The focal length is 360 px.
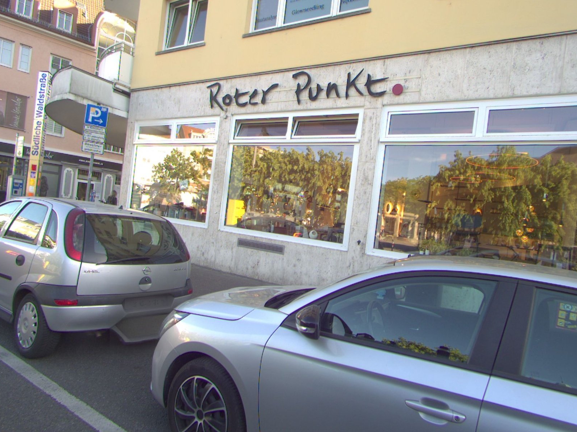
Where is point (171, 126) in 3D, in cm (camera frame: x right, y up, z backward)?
(-302, 224, -943)

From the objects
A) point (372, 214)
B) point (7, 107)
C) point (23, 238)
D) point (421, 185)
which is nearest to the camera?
point (23, 238)

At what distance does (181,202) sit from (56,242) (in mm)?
6094

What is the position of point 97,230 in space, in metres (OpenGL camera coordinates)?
(-1.84, -0.13, -3.51)

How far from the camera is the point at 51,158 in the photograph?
24.1 m

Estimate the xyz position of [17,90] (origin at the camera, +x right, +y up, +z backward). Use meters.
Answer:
(-16.81, 7.52, -23.04)

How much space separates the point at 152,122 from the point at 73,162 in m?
18.5

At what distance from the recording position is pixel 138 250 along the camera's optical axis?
4014 millimetres

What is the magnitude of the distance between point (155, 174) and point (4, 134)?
59.7 ft

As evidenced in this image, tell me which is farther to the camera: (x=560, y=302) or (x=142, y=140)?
(x=142, y=140)

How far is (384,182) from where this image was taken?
657 centimetres

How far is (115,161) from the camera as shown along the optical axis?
2619cm

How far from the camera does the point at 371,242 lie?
6351 millimetres

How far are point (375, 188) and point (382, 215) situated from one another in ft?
1.85

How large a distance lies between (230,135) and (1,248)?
5.29 meters

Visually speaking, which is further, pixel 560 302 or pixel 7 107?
pixel 7 107

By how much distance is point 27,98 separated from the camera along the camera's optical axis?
23328 mm

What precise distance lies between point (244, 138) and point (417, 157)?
5.83 meters

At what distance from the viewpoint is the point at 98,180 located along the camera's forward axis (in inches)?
1034

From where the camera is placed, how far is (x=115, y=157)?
26.4 metres

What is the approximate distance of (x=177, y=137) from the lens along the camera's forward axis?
943 centimetres

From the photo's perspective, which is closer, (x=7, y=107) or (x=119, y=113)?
(x=119, y=113)

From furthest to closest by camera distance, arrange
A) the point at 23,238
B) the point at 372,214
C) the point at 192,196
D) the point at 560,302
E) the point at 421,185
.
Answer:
the point at 421,185 > the point at 192,196 > the point at 372,214 > the point at 23,238 > the point at 560,302
